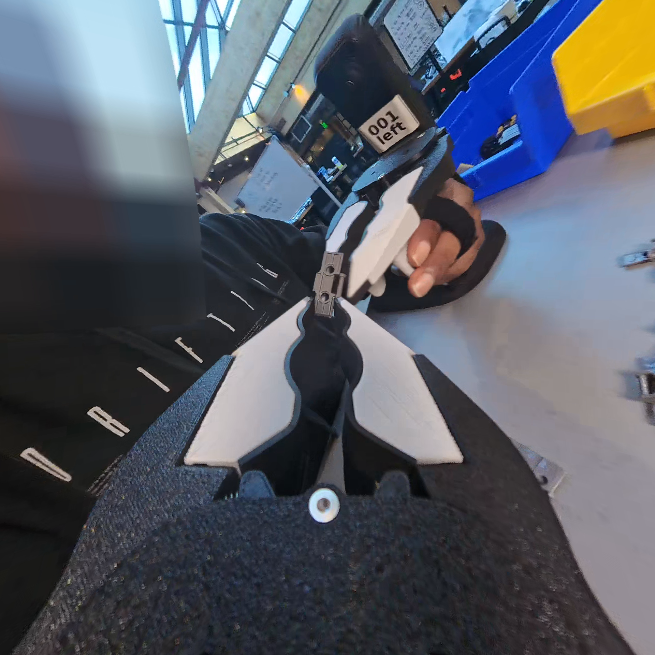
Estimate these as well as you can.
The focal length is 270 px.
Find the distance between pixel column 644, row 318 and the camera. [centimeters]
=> 15.6 cm
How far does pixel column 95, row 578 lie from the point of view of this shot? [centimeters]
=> 4.6 cm
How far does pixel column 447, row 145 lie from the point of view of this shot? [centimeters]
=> 17.2 cm
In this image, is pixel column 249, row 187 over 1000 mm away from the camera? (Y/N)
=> Y
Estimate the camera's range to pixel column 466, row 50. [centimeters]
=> 180.4 cm
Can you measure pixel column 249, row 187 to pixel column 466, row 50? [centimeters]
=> 205.1 cm
